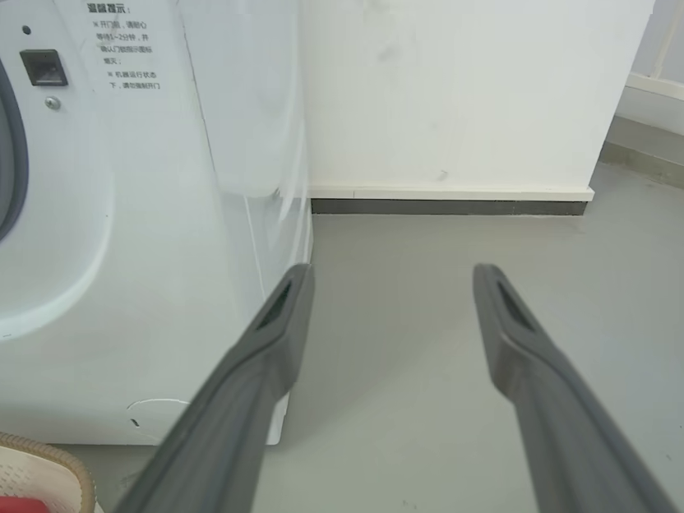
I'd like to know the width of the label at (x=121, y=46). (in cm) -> 4.0 cm
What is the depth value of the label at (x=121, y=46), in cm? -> 23.1 cm
